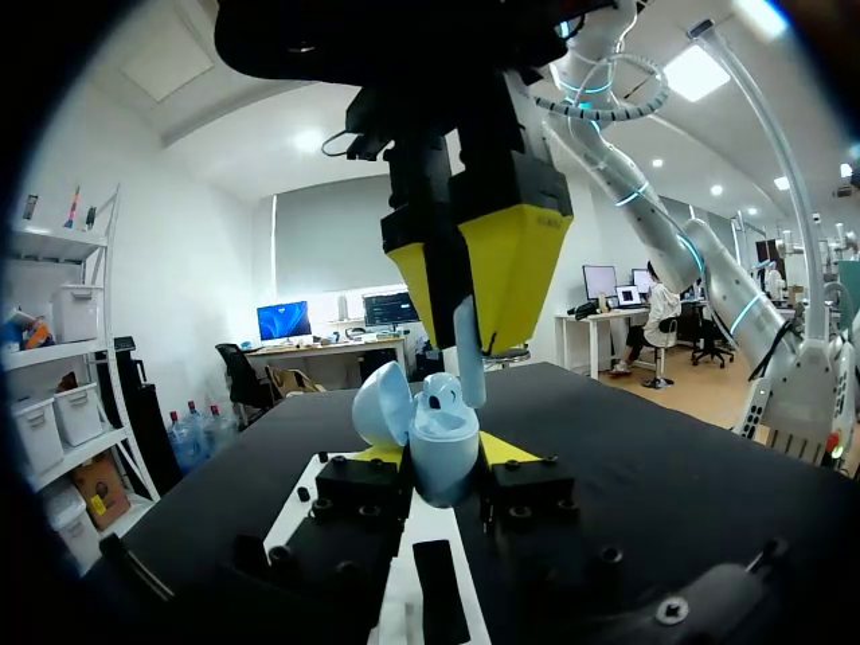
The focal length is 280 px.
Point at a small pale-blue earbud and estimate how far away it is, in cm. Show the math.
Position in the image: (468, 352)
Opposite edges: (461, 302), (476, 407)
Size in the image = √((476 − 461)² + (407 − 302)²) = 106 px
True size ≈ 3.2 cm
Distance from the camera = focal length × true size / size in the image = 280 × 3.2 / 106 = 8.5 cm
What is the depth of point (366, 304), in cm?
223.5
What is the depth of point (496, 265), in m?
0.063
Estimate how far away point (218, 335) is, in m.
1.958
